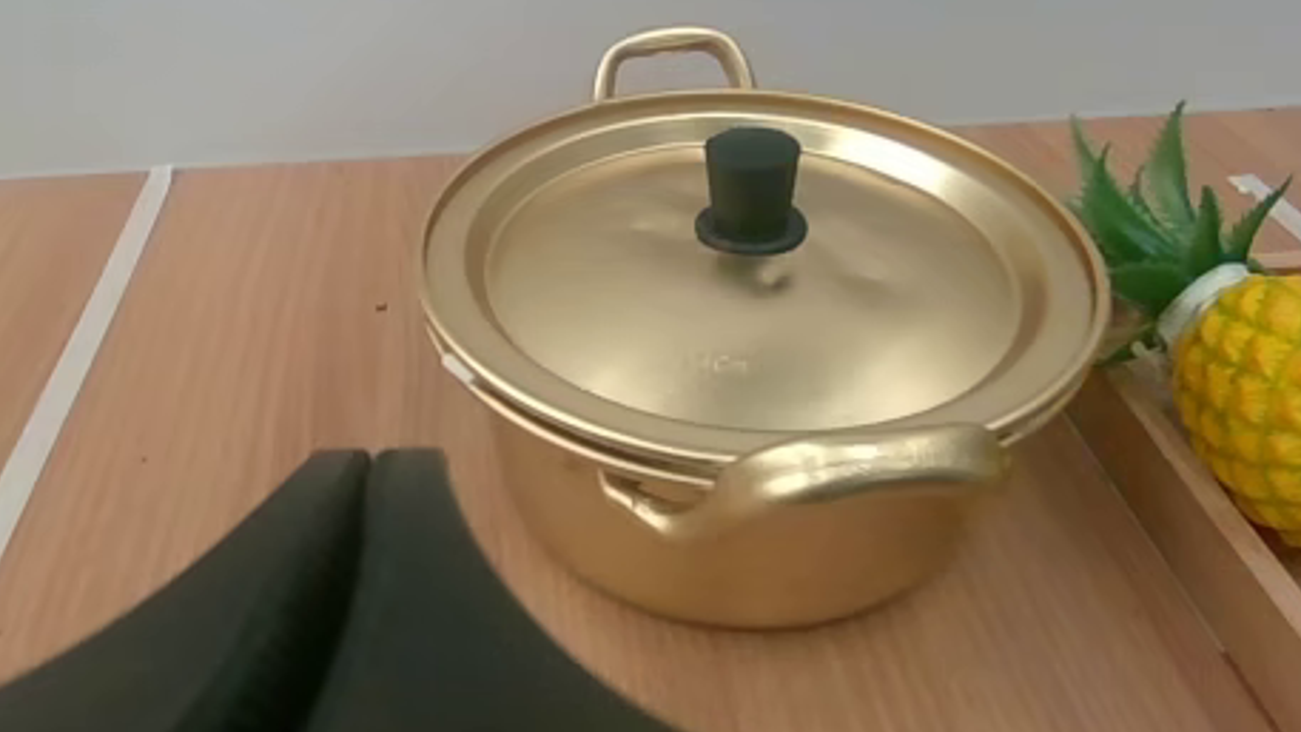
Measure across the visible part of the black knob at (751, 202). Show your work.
Actual span ≈ 3.2 cm
Opposite edges: (751, 126), (751, 254)
Apparent span = 254 - 126 = 128 px
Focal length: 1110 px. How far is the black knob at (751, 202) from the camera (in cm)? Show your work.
Depth = focal length × actual span / apparent span = 1110 × 3.2 / 128 = 27.8 cm
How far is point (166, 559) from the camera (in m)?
0.30
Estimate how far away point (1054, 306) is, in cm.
25.9
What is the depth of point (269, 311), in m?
0.40
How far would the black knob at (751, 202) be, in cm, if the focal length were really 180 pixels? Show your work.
Depth = focal length × actual span / apparent span = 180 × 3.2 / 128 = 4.5 cm
